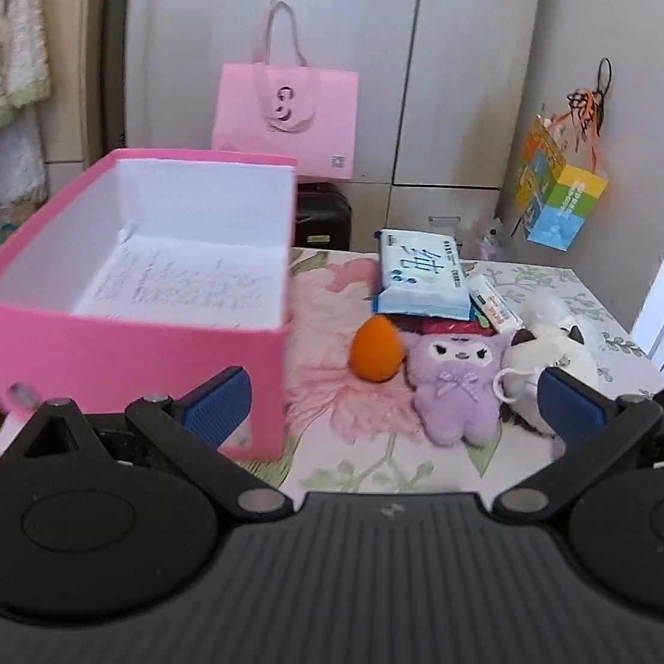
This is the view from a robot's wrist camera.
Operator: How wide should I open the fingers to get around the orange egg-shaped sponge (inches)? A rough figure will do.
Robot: 2 inches
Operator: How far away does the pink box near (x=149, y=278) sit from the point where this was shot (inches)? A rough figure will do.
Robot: 16 inches
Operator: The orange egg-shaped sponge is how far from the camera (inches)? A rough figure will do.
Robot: 13 inches
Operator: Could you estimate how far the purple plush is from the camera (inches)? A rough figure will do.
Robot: 12 inches
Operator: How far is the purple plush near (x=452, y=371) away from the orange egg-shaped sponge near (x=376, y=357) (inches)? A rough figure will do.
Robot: 2 inches
